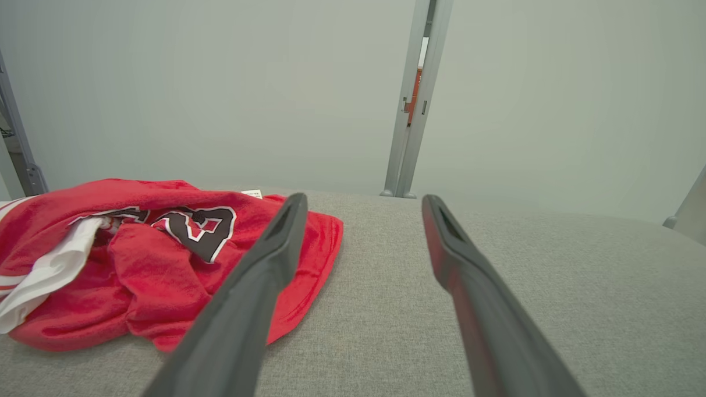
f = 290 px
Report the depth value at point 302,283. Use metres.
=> 0.294 metres.
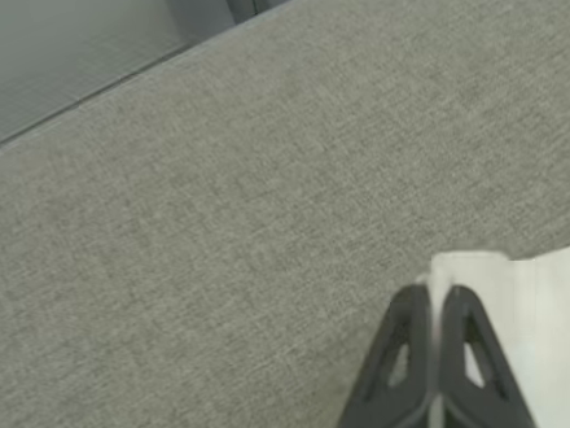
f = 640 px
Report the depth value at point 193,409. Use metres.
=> 0.142 metres.
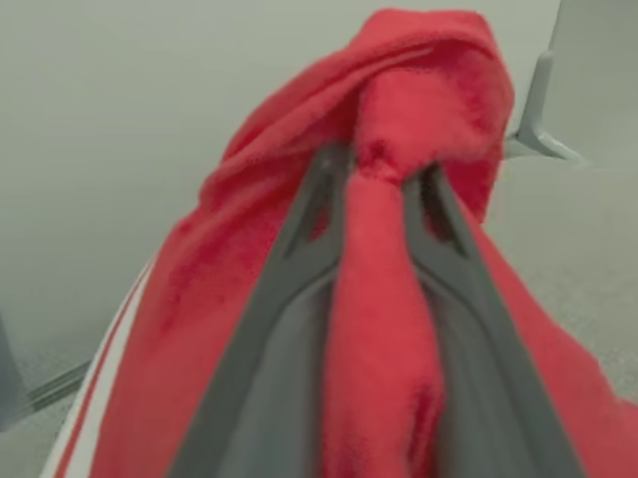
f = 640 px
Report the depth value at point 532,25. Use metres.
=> 1.017 metres.
